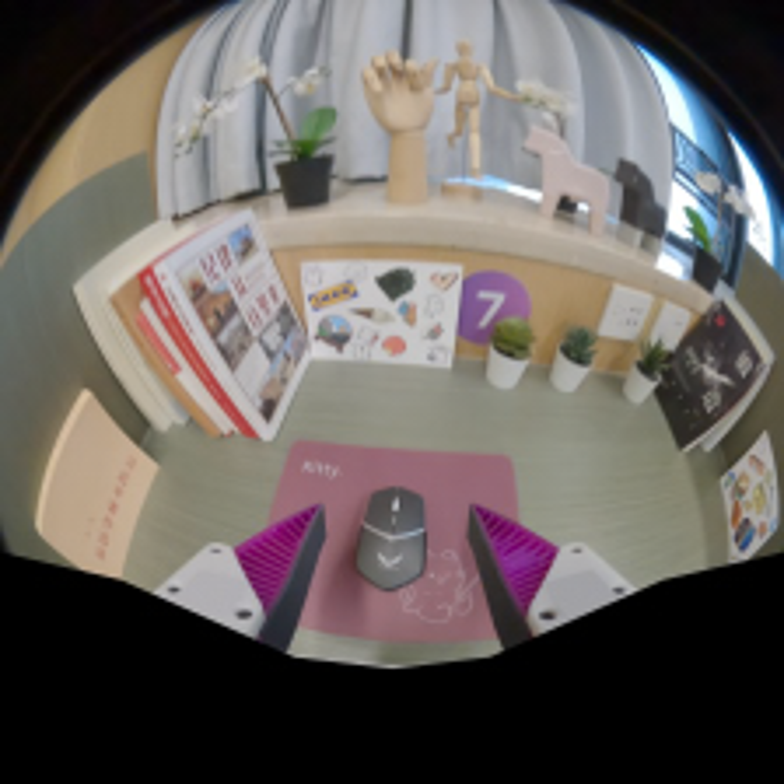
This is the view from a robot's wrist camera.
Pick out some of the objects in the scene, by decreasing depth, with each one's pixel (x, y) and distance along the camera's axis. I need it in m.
1. sticker sheet: [355, 309]; 0.406 m
2. white orchid black pot: [502, 372]; 0.396 m
3. small potted succulent: [509, 351]; 0.390 m
4. white orchid black pot: [568, 376]; 0.388 m
5. purple round sign: [488, 299]; 0.385 m
6. small potted succulent: [575, 355]; 0.373 m
7. white orchid black pot: [638, 386]; 0.368 m
8. small potted succulent: [652, 362]; 0.343 m
9. white orchid black pot: [306, 180]; 0.327 m
10. pink horse figurine: [561, 176]; 0.304 m
11. red and white book: [222, 299]; 0.275 m
12. black computer mouse: [393, 540]; 0.248 m
13. red and white book: [148, 323]; 0.237 m
14. pink mouse pad: [446, 603]; 0.229 m

